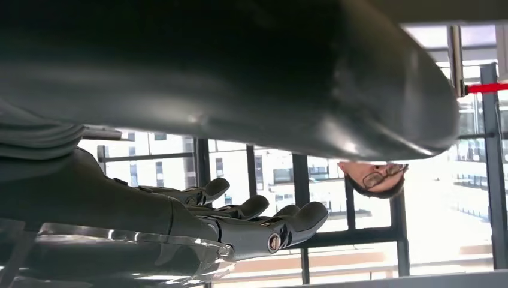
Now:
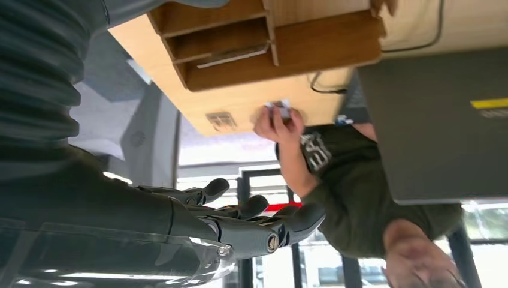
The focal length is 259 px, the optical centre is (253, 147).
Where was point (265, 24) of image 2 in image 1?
out of view
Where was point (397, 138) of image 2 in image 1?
out of view
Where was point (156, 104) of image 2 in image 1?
out of view
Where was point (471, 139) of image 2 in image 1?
out of view
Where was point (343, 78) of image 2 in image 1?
out of view
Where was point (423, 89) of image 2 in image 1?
out of view
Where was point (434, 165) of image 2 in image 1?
out of view
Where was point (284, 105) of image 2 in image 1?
out of view
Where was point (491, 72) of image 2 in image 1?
out of view
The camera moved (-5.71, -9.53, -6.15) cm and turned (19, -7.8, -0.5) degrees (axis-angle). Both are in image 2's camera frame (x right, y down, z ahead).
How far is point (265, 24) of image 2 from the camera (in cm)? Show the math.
Match in image 1: out of view, so can't triangulate
Depth by eye: about 24.0 cm
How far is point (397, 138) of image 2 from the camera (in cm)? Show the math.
Match in image 1: out of view, so can't triangulate
Depth by eye: about 35.4 cm
